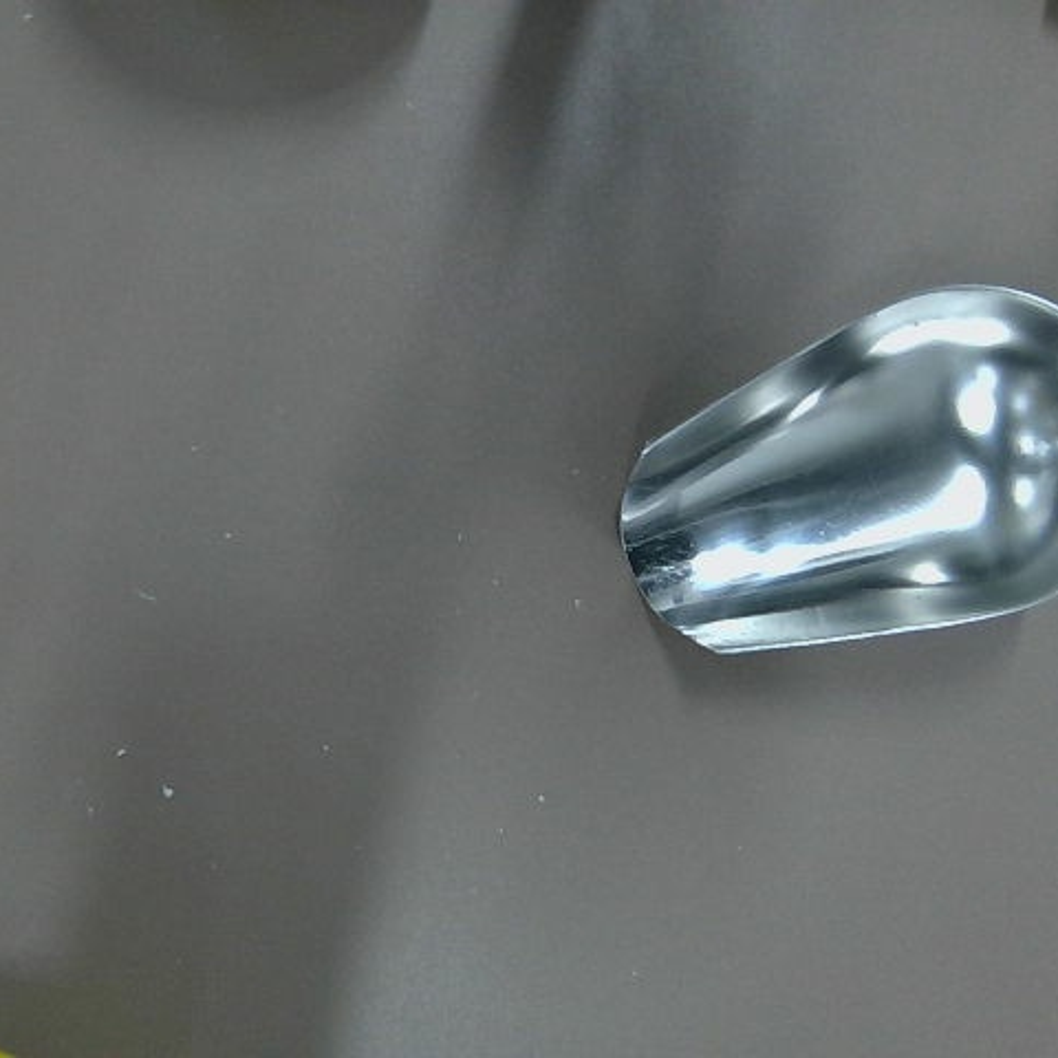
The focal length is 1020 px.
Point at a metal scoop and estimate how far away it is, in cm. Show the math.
Pixel: (882, 474)
Edge pixels: (876, 311), (929, 628)
Size in the image = sqrt((929 - 876)**2 + (628 - 311)**2) = 321 px
True size ~ 9.7 cm
Distance = focal length * true size / size in the image = 1020 * 9.7 / 321 = 30.8 cm
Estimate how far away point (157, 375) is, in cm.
33.5
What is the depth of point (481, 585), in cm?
33.3
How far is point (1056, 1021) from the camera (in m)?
0.327
